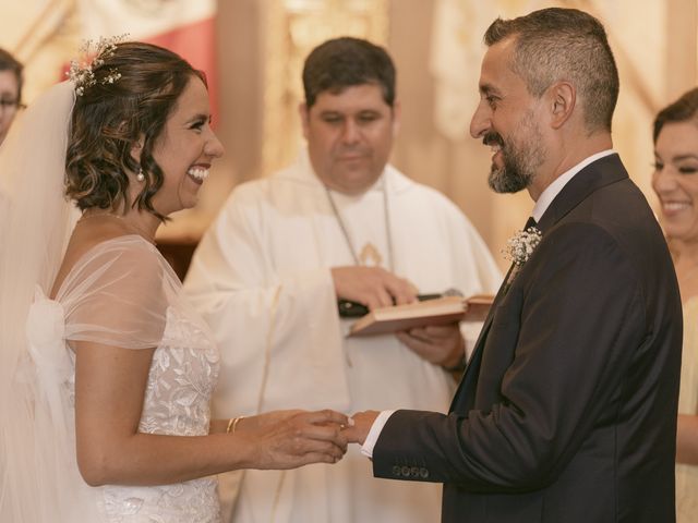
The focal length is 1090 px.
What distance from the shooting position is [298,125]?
7164 millimetres

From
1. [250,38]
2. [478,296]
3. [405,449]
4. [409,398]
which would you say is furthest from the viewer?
[250,38]

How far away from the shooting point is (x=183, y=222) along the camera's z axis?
705cm

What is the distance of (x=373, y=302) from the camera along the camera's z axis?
420 cm

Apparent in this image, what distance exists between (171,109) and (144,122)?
0.10 m

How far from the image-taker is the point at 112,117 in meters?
3.05

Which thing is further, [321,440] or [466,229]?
[466,229]

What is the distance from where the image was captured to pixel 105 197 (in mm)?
3055

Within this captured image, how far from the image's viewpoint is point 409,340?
4387mm

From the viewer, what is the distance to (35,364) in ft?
9.64

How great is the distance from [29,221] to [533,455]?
159 centimetres

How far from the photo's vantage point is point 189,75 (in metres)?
3.17

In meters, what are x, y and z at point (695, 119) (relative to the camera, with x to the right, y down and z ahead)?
(1.29, -0.53, 4.07)

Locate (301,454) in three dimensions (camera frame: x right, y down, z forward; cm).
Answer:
(-13, 55, 309)

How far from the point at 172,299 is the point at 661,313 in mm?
1332

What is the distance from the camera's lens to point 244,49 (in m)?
7.25

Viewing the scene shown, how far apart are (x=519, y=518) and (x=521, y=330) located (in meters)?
0.48

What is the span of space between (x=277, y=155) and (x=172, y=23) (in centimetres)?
107

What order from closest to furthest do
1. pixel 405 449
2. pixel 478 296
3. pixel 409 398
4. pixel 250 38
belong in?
pixel 405 449
pixel 478 296
pixel 409 398
pixel 250 38

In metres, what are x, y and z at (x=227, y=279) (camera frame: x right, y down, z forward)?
(-0.50, 0.07, 4.52)

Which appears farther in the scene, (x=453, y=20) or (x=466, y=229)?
(x=453, y=20)

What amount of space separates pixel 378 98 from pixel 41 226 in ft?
6.06

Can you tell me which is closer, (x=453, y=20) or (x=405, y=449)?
(x=405, y=449)
